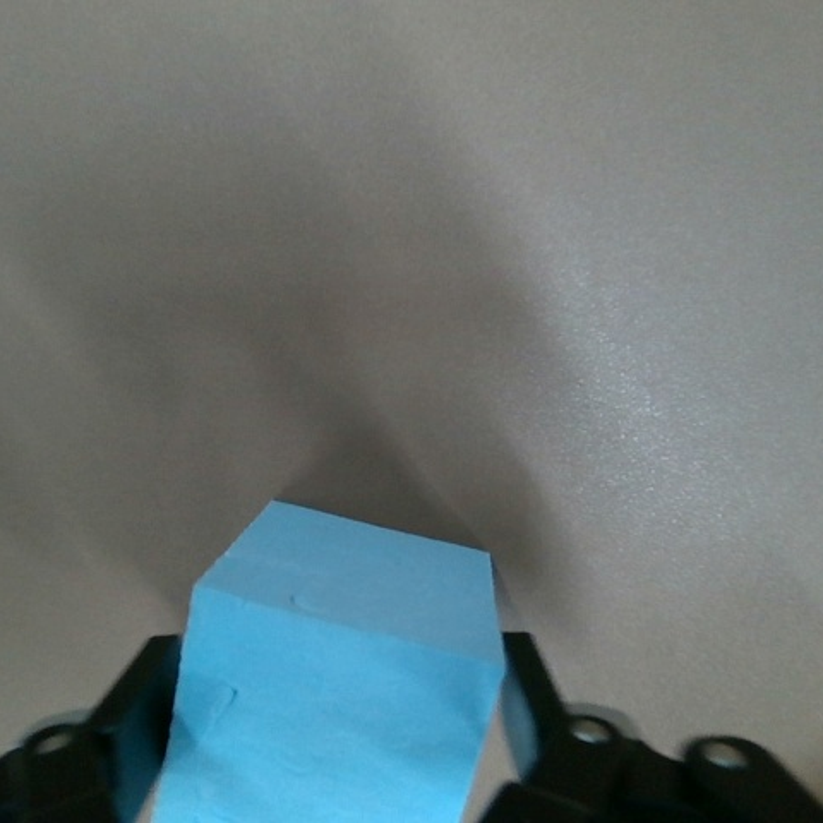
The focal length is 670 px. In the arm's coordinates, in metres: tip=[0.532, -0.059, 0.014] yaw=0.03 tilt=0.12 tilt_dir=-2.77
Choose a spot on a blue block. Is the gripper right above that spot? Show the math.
Blue block: pixel (347, 602)
Spot straight below the gripper: (341, 655)
Error right in the image ≈ 0.008 m
Error up in the image ≈ 0.032 m
Image right, in the arm's axes = (cos(yaw), sin(yaw)) = (cos(0.03), sin(0.03)) = (1.000, 0.030)
Image up, in the arm's axes = (-sin(yaw), cos(yaw)) = (-0.030, 1.000)
Move = error right * image right + error up * image up = 0.008 * (1.000, 0.030) + 0.032 * (-0.030, 1.000) = (0.007, 0.032) m
Goal = tip + move = (0.532, -0.059) + (0.007, 0.032) = (0.539, -0.027) m
Length of the move = sqrt(0.007^2 + 0.032^2) = 0.033 m
Lined up (within 0.02 m)? 0.033 >= 0.02, so no
